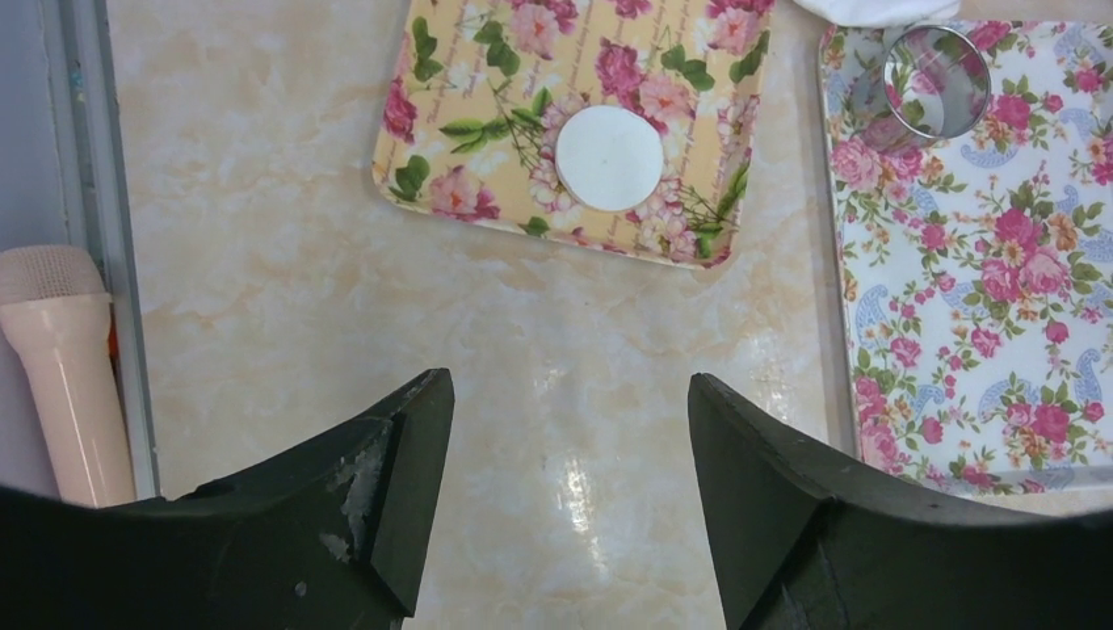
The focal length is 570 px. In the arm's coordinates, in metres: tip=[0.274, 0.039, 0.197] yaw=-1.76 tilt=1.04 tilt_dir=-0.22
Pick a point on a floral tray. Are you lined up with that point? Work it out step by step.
Floral tray: pixel (508, 62)
Where the gripper would land, going straight down: (548, 400)
Offset right in the image ≈ -0.026 m
Offset up in the image ≈ 0.203 m
Image right, in the arm's axes = (cos(yaw), sin(yaw)) = (cos(-1.76), sin(-1.76)) = (-0.188, -0.982)
Image up, in the arm's axes = (-sin(yaw), cos(yaw)) = (0.982, -0.188)
Move = offset right × image right + offset up × image up = -0.026 × (-0.188, -0.982) + 0.203 × (0.982, -0.188) = (0.204, -0.013) m
New position = tip + move = (0.274, 0.039) + (0.204, -0.013) = (0.478, 0.026) m
Length of the move = √(0.204² + (-0.013)²) = 0.204 m
Lined up (within 0.02 m)? 0.204 ≥ 0.02, so no
